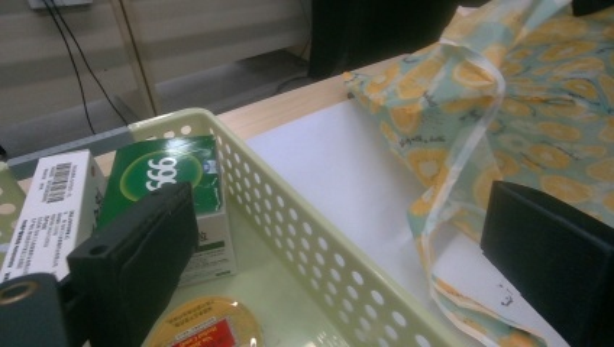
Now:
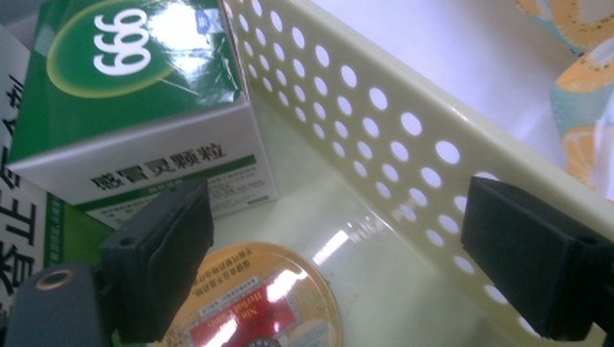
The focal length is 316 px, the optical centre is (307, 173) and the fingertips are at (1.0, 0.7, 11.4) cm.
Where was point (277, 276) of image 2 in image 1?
[228, 317]
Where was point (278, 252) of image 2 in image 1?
[231, 302]
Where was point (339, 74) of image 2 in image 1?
[276, 199]
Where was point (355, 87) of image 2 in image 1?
[283, 207]
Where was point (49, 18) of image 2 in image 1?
[123, 158]
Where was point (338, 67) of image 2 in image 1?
[275, 196]
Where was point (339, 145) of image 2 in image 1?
[278, 240]
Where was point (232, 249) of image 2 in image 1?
[202, 299]
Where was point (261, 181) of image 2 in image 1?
[226, 259]
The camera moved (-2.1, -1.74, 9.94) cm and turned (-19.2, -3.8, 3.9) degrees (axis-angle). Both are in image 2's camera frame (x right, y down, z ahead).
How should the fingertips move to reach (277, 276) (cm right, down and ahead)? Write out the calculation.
In image 1: (228, 317)
Lens distortion: small
With the camera's turn undone = (228, 317) rotated by (19.2, 3.8, -3.9) degrees = (262, 205)
Disparity in y = 205 - 276 = -71 px
Pixels from centre = 205 - 173 = 32 px
Depth = (focal length · move down - pixels from centre · move ahead) / disparity = (316 · (-1.74) - 32 · 9.94) / (-71) = (-549.84 - 318.08) / (-71) = -867.92 / (-71) = 12.2 cm
Right of the camera = (x - centre x) · depth / focal length = (277 - 307) · 12.2 / 316 = -1.2 cm
Down from the camera = (y - centre y) · depth / focal length = (276 - 173) · 12.2 / 316 = 4.0 cm
Offset = (right, down, depth) - fingertips = (-1.2, 4.0, 12.2) - (1.0, 0.7, 11.4) = (-2.2, 3.3, 0.8) cm
Between the fingers? no
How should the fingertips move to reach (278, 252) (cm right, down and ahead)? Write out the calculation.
In image 1: (231, 302)
Lens distortion: small
With the camera's turn undone = (231, 302) rotated by (19.2, 3.8, -3.9) degrees = (263, 192)
Disparity in y = 192 - 252 = -60 px
Pixels from centre = 192 - 173 = 19 px
Depth = (focal length · move down - pixels from centre · move ahead) / disparity = (316 · (-1.74) - 19 · 9.94) / (-60) = (-549.84 - 188.86) / (-60) = -738.7 / (-60) = 12.3 cm
Right of the camera = (x - centre x) · depth / focal length = (278 - 307) · 12.3 / 316 = -1.1 cm
Down from the camera = (y - centre y) · depth / focal length = (252 - 173) · 12.3 / 316 = 3.1 cm
Offset = (right, down, depth) - fingertips = (-1.1, 3.1, 12.3) - (1.0, 0.7, 11.4) = (-2.1, 2.4, 0.9) cm
Between the fingers? no
